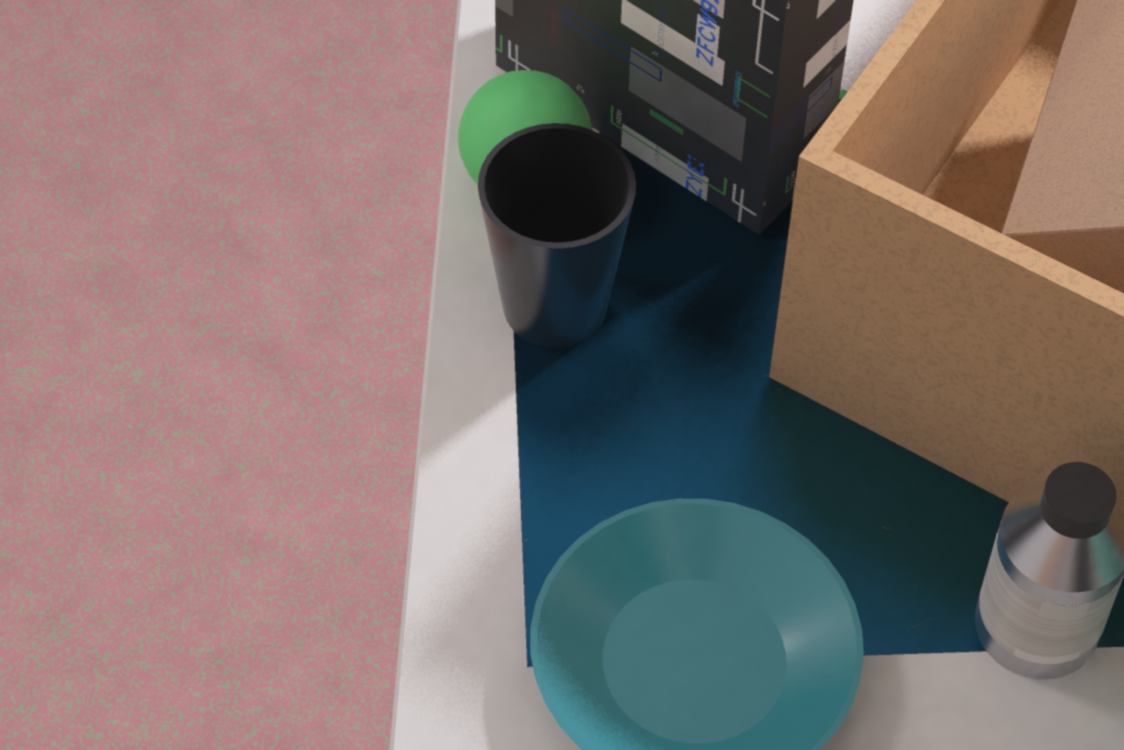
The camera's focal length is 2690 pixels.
Looking at this photo, would you say the bottle at column 1053, row 573 is nearer to the camera than pixel column 36, row 400?
Answer:
yes
Need depth of the plate at column 695, row 633 from the camera.
Answer:
roughly 121cm
From where this photo was taken, how far away is the cup at column 556, row 205?
Answer:
roughly 129cm
